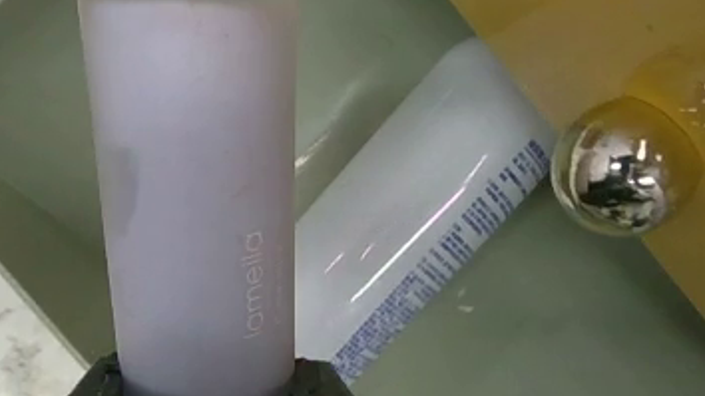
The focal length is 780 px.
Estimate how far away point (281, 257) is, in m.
0.124
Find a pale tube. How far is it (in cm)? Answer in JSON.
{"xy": [186, 30], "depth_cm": 10.2}
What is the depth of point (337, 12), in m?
0.237
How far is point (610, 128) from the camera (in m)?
0.127
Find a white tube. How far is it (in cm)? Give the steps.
Pixel: (443, 174)
Edge pixels: (351, 161), (465, 264)
Size in pixels = √((465 − 351)² + (264 − 161)²) = 154 px
Actual size ≈ 4.3 cm
Distance = focal length × actual size / size in pixels = 780 × 4.3 / 154 = 21.8 cm
